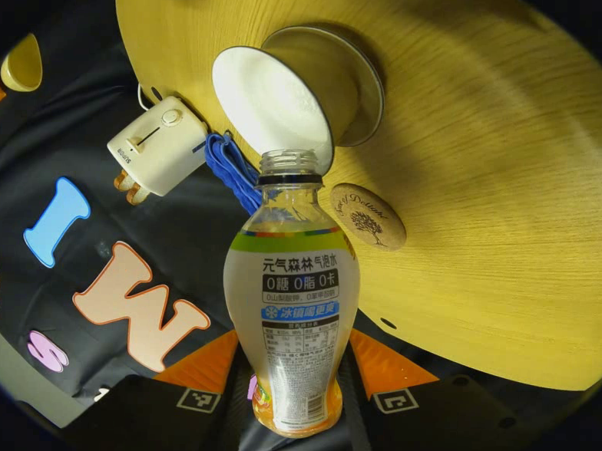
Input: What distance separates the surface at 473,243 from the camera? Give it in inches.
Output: Its depth is about 5.6 in.
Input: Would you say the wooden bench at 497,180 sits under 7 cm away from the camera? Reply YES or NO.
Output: NO
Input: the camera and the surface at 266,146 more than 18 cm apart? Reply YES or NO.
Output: NO
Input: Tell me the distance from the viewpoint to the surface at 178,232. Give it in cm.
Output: 57.6 cm or so.
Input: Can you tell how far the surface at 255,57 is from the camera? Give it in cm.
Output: Around 7.6 cm.
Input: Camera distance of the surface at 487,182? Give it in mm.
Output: About 100 mm.
